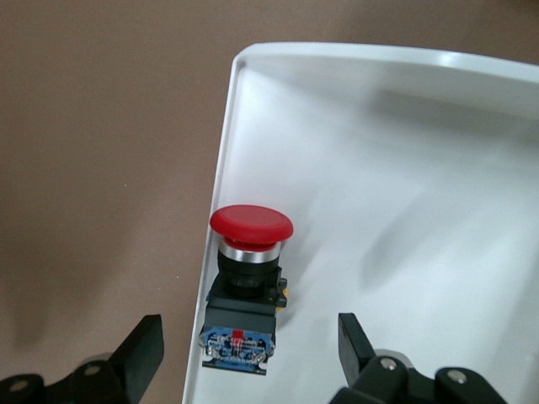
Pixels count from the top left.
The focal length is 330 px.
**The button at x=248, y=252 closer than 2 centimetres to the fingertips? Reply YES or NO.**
NO.

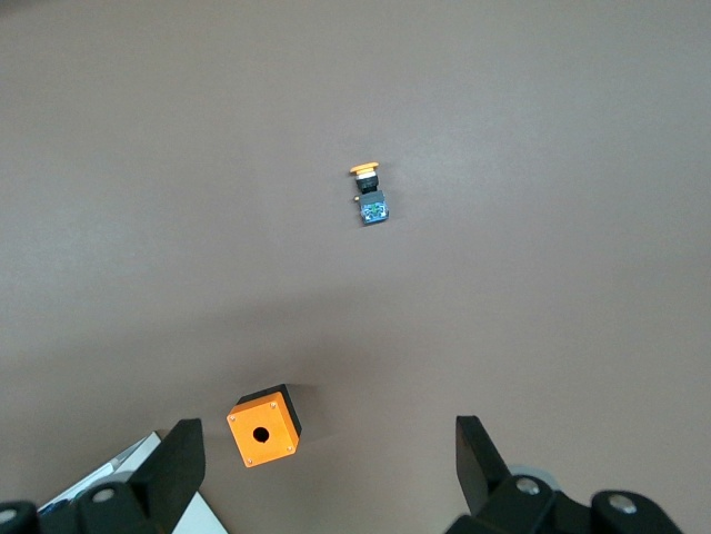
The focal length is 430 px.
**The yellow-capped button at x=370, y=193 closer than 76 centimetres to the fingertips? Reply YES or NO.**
YES.

